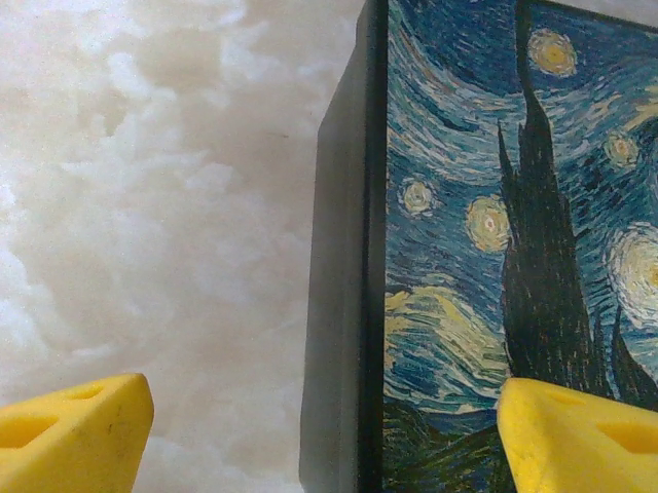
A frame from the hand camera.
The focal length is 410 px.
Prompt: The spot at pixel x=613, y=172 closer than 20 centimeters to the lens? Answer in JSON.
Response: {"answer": true}

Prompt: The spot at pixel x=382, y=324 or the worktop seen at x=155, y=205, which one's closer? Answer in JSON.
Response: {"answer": "spot at pixel x=382, y=324"}

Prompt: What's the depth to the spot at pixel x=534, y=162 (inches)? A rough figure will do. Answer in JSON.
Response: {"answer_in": 5}

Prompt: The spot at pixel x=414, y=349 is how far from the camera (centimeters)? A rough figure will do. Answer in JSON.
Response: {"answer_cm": 10}

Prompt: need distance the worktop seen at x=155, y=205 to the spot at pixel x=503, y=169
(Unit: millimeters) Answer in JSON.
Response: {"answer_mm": 137}

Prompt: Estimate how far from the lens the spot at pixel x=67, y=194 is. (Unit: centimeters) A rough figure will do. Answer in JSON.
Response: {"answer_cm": 17}

